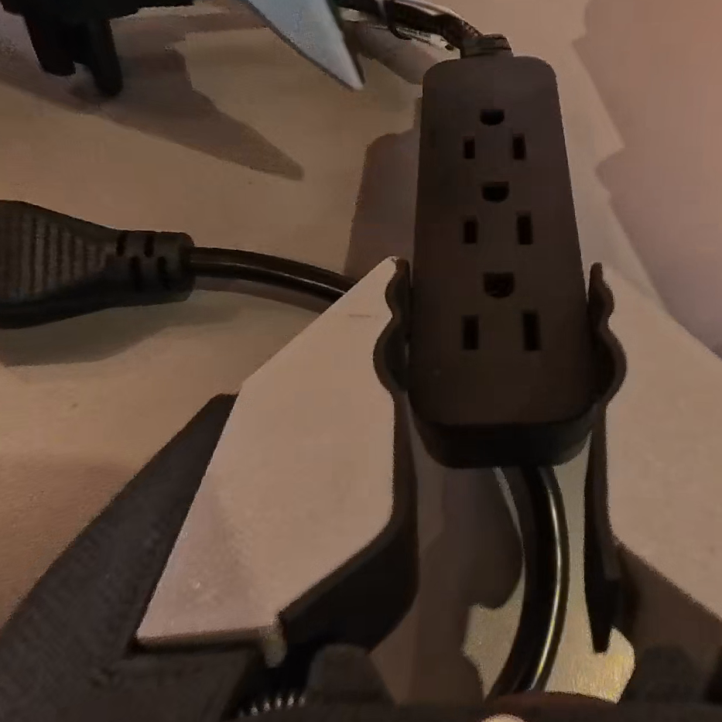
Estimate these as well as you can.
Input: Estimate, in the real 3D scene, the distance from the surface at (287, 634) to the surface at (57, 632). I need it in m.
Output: My estimate is 0.023 m.
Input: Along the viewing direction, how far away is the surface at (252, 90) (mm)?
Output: Estimated at 230 mm.
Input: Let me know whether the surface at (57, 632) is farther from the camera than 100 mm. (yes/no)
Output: No
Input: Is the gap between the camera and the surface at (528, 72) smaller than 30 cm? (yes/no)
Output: Yes
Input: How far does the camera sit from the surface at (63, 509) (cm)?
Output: The depth is 18.0 cm.
